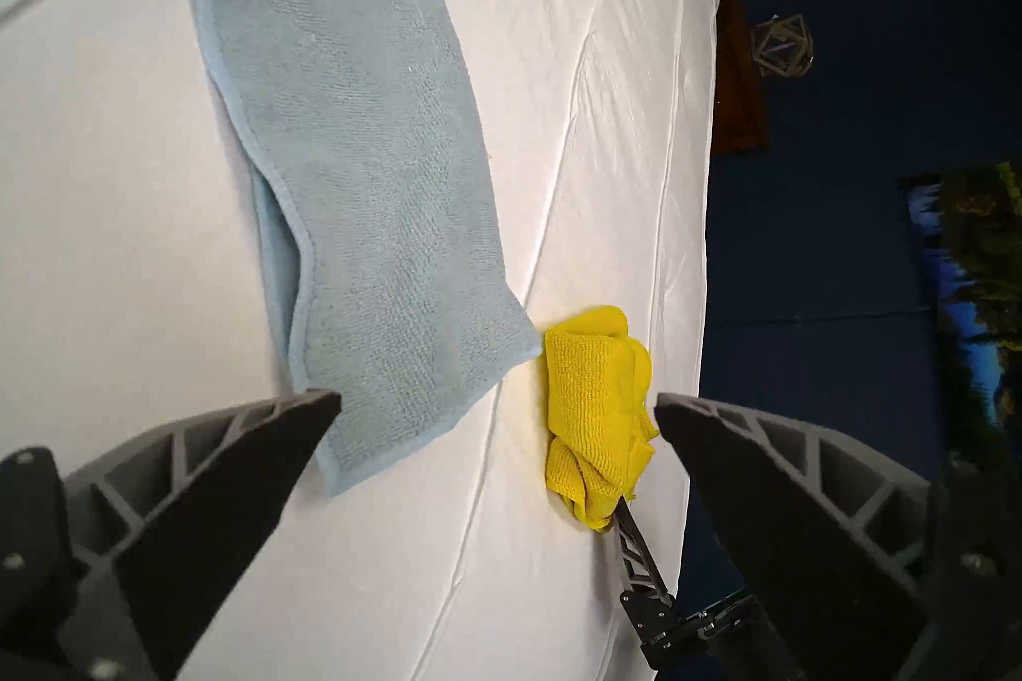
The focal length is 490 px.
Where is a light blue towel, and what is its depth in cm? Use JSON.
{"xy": [331, 50], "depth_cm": 19.2}
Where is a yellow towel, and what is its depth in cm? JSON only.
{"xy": [599, 369], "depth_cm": 27.7}
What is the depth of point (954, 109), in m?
1.304
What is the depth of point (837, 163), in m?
1.485
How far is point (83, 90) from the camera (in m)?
0.116
